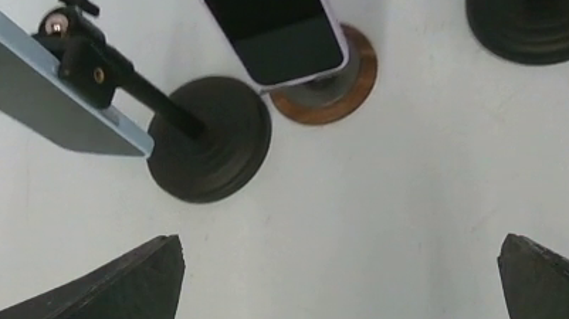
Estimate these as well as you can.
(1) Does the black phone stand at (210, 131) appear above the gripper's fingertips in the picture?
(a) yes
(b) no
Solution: a
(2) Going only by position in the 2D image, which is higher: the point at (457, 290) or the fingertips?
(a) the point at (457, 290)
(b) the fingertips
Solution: b
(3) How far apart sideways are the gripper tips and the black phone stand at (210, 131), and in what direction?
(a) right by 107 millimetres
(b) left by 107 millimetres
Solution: b
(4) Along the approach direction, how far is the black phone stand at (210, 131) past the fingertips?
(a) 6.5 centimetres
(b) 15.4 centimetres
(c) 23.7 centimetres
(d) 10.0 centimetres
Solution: c
